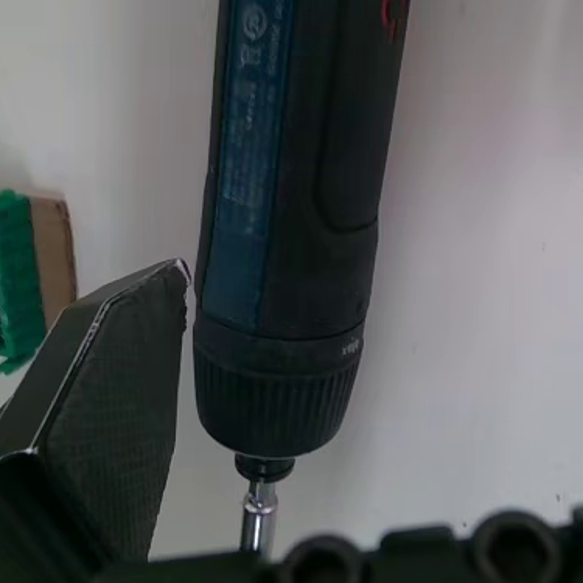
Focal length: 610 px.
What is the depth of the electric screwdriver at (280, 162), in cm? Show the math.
Real span ≈ 3.4 cm
Edge pixels: (208, 157), (383, 170)
Span in the image = √((383 - 208)² + (170 - 157)²) = 175 px
Depth = focal length × real span / span in the image = 610 × 3.4 / 175 = 11.9 cm
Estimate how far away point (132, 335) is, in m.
0.082
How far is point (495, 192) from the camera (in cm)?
13.9
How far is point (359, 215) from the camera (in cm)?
11.9
